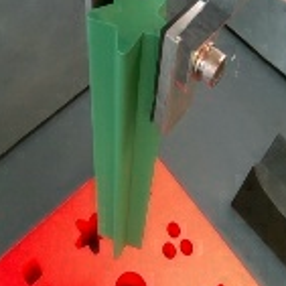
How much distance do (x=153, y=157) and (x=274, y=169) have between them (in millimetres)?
362

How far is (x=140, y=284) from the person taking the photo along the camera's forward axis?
344mm

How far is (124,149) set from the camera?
0.15 meters

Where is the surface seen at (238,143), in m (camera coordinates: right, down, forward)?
(0.145, 0.000, 0.501)

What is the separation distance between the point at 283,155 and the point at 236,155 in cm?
6.3

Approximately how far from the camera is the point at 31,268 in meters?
0.33

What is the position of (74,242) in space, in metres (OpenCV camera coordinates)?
(-0.075, 0.081, 0.341)

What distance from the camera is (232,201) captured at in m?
0.44

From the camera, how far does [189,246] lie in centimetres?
36.5

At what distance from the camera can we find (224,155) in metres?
0.49

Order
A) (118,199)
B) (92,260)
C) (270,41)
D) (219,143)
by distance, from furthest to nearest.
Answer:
(270,41) > (219,143) > (92,260) > (118,199)

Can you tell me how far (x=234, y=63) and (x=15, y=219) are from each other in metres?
0.42

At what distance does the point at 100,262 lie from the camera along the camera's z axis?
1.100ft

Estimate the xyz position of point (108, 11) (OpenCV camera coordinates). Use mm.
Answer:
(-14, -40, 129)

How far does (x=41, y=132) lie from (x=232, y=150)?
28.5 cm

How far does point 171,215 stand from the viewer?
37.3 cm

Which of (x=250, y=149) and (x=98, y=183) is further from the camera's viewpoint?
(x=250, y=149)

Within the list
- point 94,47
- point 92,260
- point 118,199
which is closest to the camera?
point 94,47

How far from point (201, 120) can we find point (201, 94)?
43 mm

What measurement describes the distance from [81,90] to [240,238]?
283 millimetres

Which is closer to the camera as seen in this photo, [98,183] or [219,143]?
[98,183]

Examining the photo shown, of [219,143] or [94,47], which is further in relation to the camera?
[219,143]

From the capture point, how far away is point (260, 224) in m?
0.42
